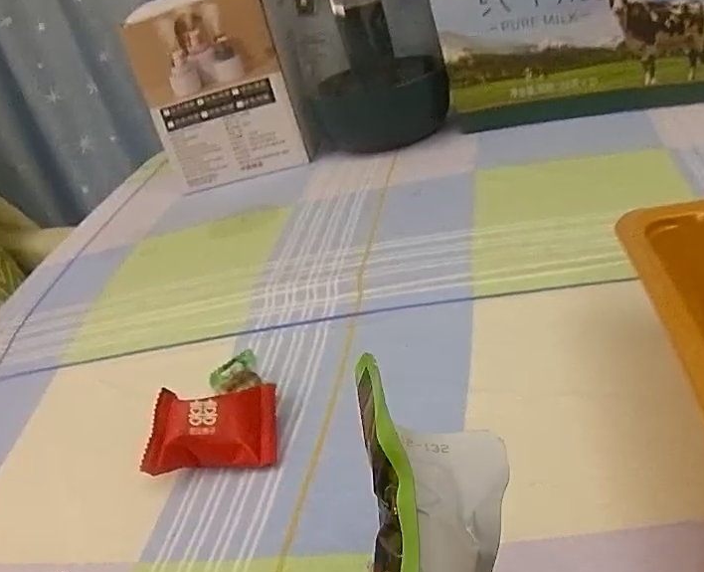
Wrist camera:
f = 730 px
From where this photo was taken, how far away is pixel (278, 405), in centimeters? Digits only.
39.3
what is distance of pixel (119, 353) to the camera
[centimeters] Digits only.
49.6
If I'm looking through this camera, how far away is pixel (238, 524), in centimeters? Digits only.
32.7
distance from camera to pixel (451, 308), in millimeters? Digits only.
422
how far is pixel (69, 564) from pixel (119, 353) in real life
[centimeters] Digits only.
18.3
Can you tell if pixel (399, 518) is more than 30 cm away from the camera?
No.
